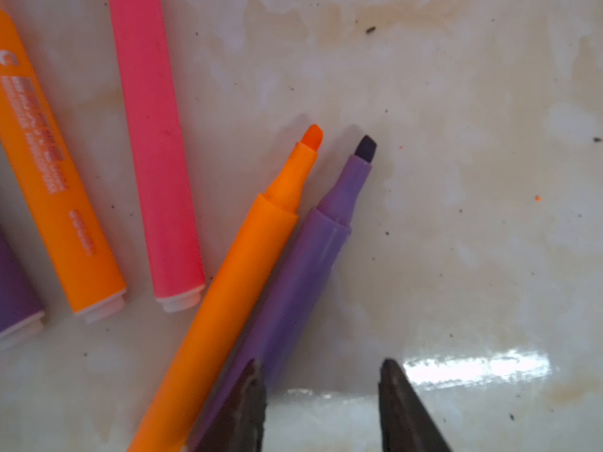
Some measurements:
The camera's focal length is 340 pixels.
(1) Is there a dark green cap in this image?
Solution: No
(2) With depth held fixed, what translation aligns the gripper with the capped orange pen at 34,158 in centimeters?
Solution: left: 8.5; up: 4.9
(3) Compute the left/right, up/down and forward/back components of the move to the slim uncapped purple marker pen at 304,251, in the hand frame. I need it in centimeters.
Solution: left: 0.4; up: 2.5; forward: 2.2
